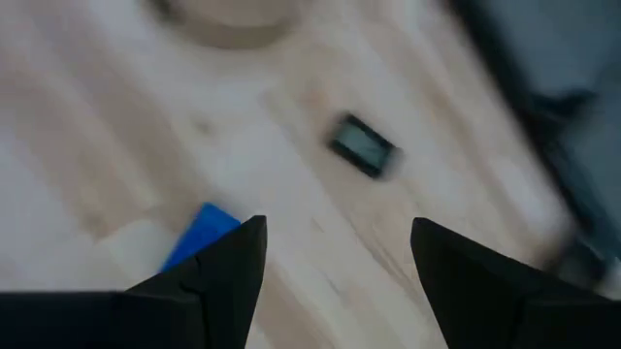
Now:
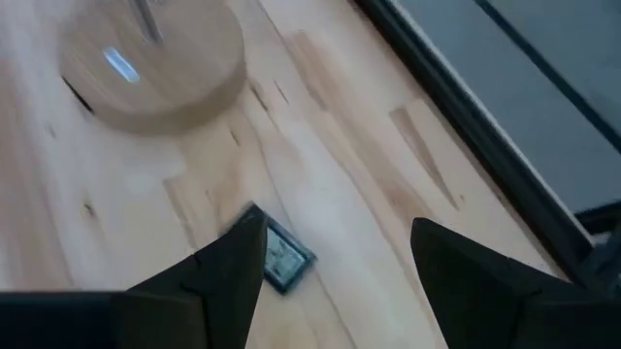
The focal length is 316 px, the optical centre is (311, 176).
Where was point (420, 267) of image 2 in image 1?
on the gripper
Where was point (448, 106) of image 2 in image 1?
[469, 19]
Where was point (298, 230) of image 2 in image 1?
[376, 129]
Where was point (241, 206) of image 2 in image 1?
[331, 111]
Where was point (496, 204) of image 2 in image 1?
[496, 101]
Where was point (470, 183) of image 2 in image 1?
[481, 86]
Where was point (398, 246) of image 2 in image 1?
[441, 137]
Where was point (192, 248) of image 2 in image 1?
[303, 150]
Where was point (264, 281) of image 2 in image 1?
[360, 170]
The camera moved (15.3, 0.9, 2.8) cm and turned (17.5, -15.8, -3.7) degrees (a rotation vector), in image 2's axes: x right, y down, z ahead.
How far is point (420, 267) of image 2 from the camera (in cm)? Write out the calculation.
Same point in image 1: it moves with the camera, so can't triangulate
Depth by eye ≈ 9.8 cm
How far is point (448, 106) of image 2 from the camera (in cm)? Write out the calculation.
Same point in image 1: (469, 19)
Lens distortion: small
Corrected for the turn = (469, 19) rotated by (-17.5, 15.8, 3.7) degrees = (582, 122)
Disparity in x = 582 - 448 = 134 px
Pixels from centre = 582 - 311 = 271 px
Depth = (focal length · move right - pixels from centre · move ahead) / disparity = (316 · 15.3 - 271 · 2.8) / 134 = (4834.8 - 758.8) / 134 = 4076 / 134 = 30.4 cm
